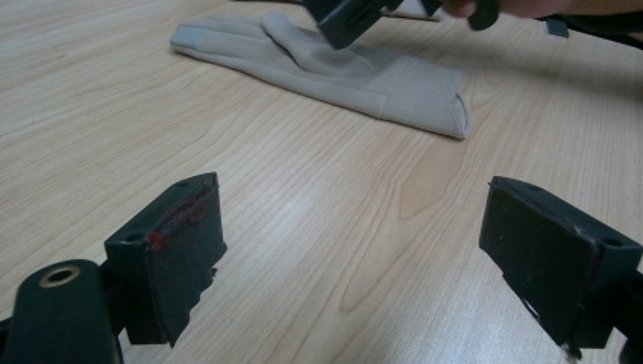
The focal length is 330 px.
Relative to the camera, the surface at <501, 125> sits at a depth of 0.24 meters.
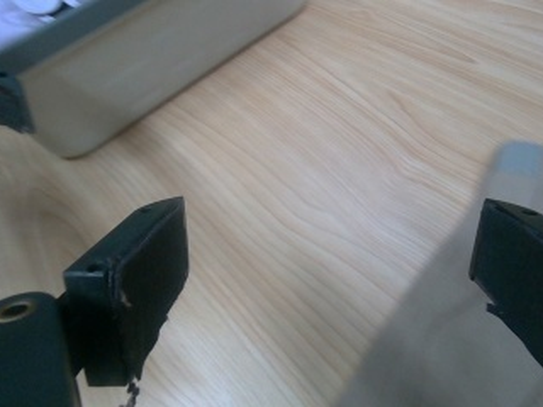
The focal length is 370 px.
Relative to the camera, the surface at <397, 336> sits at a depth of 0.16 meters.
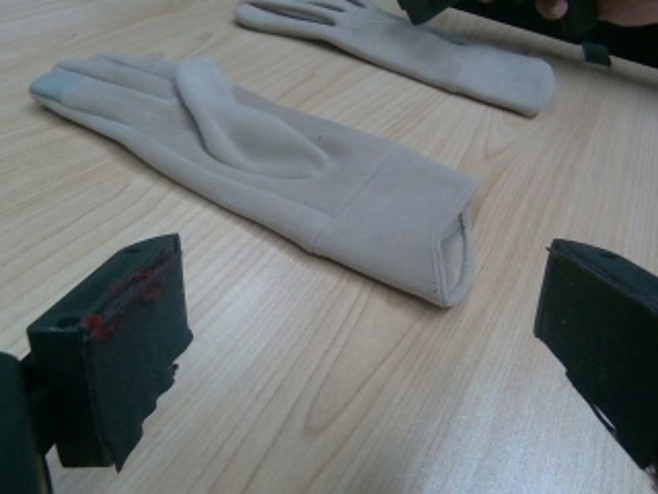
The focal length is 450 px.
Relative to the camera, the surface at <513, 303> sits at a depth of 0.18 meters.
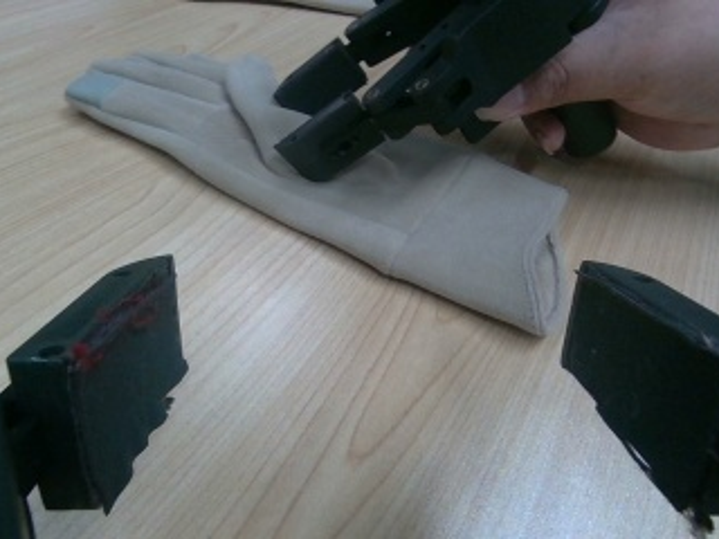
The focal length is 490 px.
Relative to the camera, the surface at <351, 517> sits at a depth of 0.12 meters.
